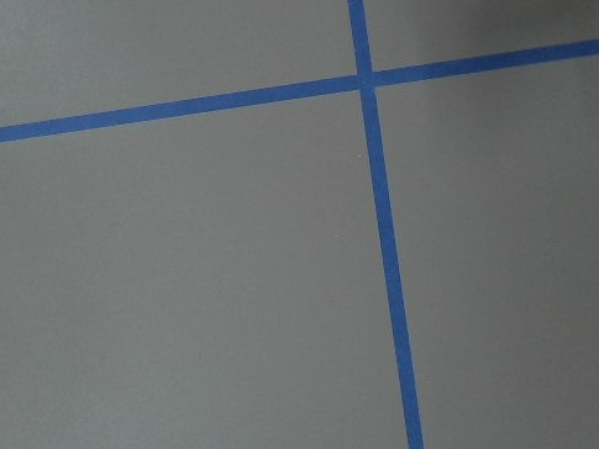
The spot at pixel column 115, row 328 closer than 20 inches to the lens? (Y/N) Y
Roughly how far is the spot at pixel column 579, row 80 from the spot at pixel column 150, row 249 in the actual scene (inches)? about 12.0 inches
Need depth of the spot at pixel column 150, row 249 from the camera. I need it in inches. about 15.4 inches
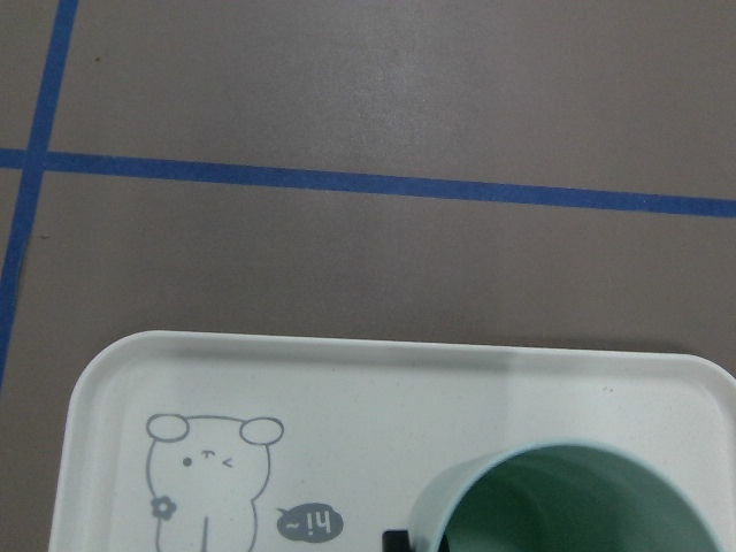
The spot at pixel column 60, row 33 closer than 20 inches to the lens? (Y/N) Y
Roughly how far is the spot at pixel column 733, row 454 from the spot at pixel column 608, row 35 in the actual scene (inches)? about 9.0 inches
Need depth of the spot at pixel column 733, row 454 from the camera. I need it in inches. about 9.9 inches
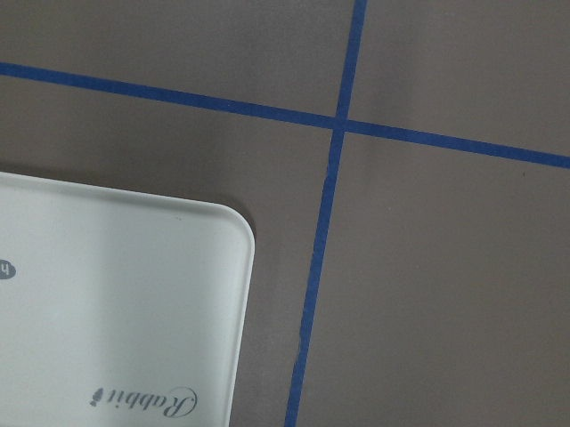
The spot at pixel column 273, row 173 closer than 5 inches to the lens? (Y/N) N
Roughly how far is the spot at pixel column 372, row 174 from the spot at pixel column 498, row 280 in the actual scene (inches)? about 5.7 inches
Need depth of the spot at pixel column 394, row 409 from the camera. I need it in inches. about 14.3 inches
